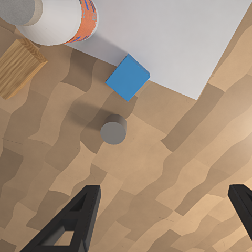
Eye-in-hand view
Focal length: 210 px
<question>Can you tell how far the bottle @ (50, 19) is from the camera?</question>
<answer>17.3 cm.</answer>
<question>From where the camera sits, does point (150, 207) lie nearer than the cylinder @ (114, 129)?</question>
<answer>No.</answer>
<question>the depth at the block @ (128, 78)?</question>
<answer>28.4 cm.</answer>
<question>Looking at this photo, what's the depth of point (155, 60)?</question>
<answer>30.5 cm.</answer>
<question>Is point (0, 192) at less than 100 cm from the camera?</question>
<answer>Yes.</answer>
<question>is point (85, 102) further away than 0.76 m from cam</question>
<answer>No.</answer>
